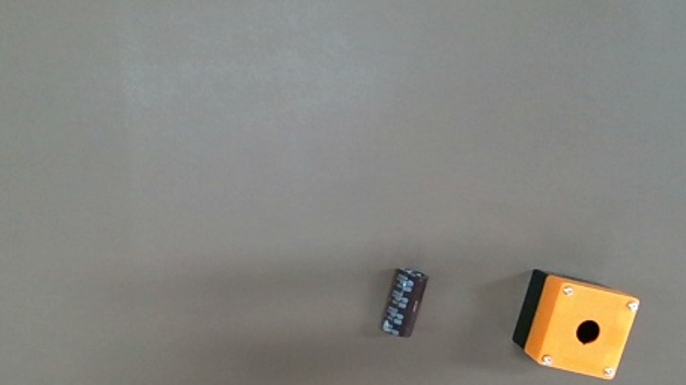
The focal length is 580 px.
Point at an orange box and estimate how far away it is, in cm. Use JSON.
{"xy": [573, 327], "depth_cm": 51.4}
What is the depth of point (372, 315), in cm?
57.9
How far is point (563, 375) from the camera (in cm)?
58.7
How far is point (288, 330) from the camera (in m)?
0.583
